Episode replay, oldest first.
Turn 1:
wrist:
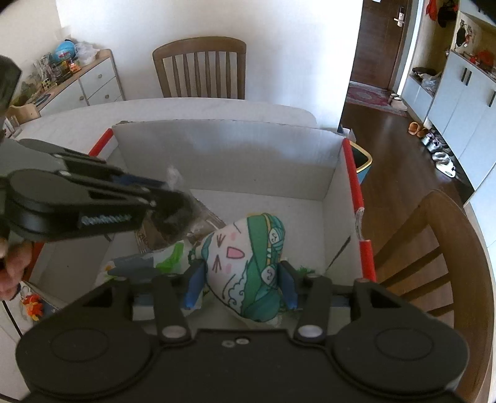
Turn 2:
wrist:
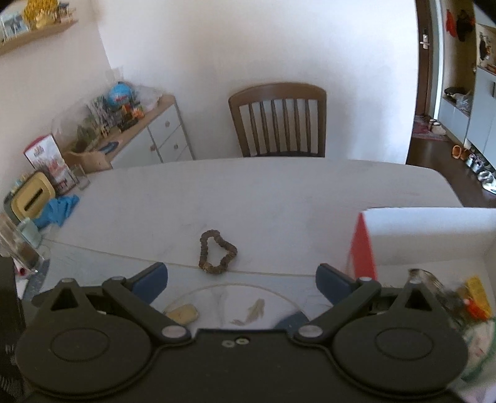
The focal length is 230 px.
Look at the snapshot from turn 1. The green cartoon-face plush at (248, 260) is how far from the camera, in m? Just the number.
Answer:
0.130
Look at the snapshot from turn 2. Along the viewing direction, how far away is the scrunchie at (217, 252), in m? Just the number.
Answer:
0.372
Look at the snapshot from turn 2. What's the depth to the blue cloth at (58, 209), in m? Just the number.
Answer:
0.532
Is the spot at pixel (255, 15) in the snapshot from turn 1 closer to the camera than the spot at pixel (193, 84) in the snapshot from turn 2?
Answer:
yes
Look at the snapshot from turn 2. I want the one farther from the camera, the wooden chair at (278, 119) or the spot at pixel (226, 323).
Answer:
wooden chair at (278, 119)
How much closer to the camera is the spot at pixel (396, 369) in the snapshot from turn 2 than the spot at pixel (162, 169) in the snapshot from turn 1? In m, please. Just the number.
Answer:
0.263
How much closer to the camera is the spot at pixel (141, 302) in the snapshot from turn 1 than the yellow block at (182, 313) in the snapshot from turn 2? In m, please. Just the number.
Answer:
0.202
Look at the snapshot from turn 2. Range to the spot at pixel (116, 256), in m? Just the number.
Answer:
0.407
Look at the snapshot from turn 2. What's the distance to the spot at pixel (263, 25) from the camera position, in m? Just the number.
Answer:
0.796
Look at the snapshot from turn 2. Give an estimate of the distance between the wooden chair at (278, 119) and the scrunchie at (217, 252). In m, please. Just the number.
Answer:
0.911
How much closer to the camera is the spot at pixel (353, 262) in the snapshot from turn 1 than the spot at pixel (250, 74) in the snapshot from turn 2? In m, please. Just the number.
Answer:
0.828
